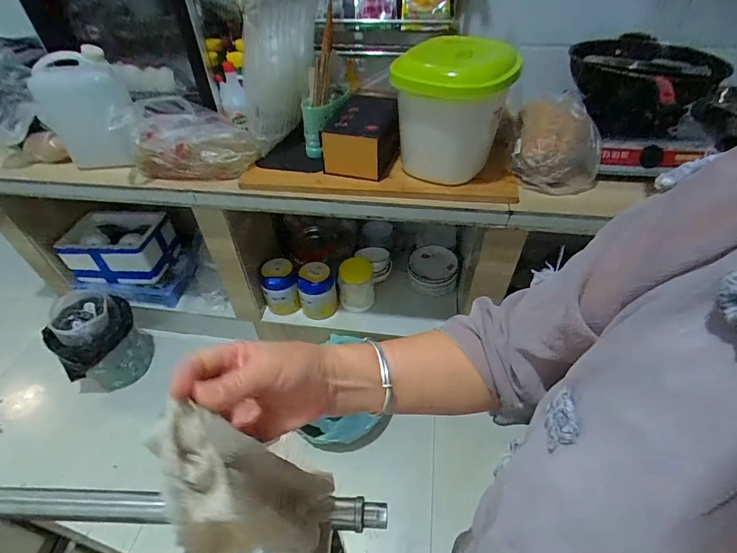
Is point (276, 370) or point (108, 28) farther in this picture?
point (108, 28)

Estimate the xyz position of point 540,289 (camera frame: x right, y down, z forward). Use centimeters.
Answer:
(13.5, 1.0, 30.5)

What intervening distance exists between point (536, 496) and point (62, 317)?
146.8 centimetres

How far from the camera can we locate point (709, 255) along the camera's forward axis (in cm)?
17.6

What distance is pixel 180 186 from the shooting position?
41.10 inches

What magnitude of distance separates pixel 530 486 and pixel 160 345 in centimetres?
171.1

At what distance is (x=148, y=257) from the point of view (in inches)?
55.98

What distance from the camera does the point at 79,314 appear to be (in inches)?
49.55

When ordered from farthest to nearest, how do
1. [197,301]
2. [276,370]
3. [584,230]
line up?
[197,301], [584,230], [276,370]

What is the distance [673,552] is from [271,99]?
44.82 inches

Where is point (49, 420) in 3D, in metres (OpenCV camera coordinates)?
(-1.120, 0.505, 1.359)

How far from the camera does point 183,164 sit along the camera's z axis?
1.022m

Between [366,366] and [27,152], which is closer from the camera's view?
[366,366]

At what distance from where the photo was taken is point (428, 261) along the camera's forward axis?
159.5 cm

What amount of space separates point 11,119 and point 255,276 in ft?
2.625

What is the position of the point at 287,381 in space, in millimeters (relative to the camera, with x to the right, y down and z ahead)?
(-52, 68, 248)

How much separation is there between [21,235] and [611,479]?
1759 millimetres

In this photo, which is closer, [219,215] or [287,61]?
[287,61]

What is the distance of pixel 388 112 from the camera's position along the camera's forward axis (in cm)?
87.9

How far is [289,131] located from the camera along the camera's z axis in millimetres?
1090

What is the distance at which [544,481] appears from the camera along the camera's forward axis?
211mm

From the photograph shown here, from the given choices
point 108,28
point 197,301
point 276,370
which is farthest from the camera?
point 197,301

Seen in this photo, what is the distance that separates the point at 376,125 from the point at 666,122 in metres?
0.715
